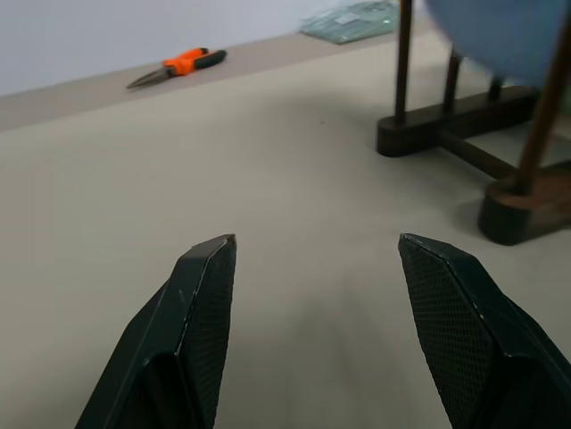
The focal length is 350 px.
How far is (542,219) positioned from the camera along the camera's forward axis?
145 millimetres

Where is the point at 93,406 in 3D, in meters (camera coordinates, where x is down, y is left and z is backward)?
(0.030, 0.030, -0.054)

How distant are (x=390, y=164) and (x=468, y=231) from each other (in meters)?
0.071

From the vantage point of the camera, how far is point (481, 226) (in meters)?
0.156

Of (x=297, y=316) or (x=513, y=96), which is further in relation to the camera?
(x=513, y=96)

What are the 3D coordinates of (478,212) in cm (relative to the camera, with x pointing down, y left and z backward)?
(-0.2, -9.2, -16.7)

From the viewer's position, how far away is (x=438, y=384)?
0.079m

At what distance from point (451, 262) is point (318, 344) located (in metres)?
0.052

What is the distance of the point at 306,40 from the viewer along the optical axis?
527 mm

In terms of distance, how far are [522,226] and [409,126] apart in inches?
3.80

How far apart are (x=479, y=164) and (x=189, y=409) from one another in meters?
0.181

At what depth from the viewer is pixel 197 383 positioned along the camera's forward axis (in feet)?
0.211

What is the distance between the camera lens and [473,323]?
0.065m

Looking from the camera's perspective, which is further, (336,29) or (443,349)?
(336,29)

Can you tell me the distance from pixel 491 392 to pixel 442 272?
2.4 centimetres

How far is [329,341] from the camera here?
0.110 m

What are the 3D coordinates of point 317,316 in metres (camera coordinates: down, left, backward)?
(0.033, -0.010, -0.117)

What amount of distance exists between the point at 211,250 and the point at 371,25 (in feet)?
1.690

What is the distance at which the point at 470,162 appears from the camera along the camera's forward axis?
0.191 meters

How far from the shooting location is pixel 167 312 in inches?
2.56

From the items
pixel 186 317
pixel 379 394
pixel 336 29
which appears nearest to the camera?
pixel 186 317

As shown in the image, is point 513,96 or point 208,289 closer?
point 208,289

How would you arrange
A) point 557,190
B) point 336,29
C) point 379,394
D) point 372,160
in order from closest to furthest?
point 379,394
point 557,190
point 372,160
point 336,29
